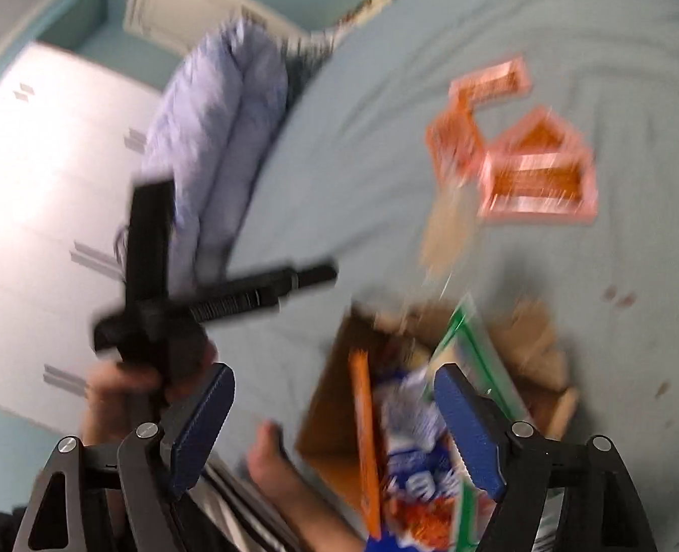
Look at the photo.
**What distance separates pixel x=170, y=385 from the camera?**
16.6 cm

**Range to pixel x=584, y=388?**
16.5 cm

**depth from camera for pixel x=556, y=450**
7.0 cm

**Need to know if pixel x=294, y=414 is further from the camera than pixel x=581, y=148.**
yes

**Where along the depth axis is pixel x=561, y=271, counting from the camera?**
21.5 cm

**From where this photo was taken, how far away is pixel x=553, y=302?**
21.2 cm

